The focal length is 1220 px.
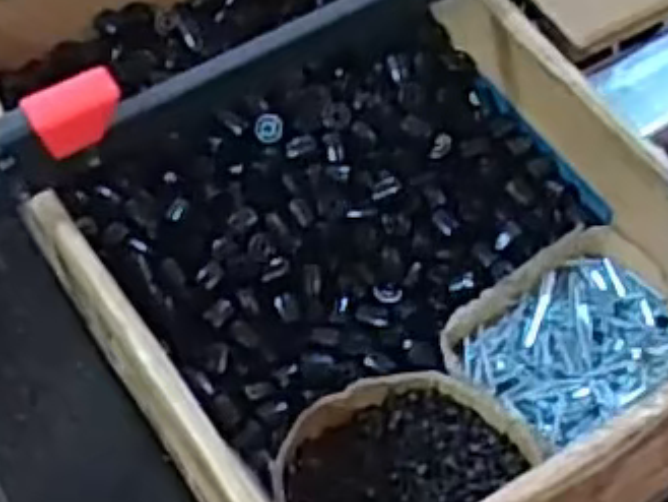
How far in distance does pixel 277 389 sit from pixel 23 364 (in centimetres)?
21.1

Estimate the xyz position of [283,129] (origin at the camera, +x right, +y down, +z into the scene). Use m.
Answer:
(-0.038, -0.091, 0.915)

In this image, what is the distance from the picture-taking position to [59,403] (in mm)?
891

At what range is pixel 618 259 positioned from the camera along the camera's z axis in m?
0.859

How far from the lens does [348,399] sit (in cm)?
79.9

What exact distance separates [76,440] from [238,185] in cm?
21.9

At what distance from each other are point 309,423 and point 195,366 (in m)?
0.096

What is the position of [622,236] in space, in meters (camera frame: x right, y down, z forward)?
(0.203, -0.010, 0.855)

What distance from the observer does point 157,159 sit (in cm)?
89.9

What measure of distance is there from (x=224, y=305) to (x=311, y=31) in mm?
206

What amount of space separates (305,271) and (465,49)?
8.55 inches

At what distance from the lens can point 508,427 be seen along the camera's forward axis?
775 millimetres

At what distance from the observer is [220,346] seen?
0.847 meters

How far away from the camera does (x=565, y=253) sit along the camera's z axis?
0.867 m

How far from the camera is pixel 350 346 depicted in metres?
0.852

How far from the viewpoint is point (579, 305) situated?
854 millimetres

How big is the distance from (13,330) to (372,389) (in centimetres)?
30.2

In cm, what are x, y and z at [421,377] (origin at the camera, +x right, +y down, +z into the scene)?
(5.8, 8.3, 79.9)
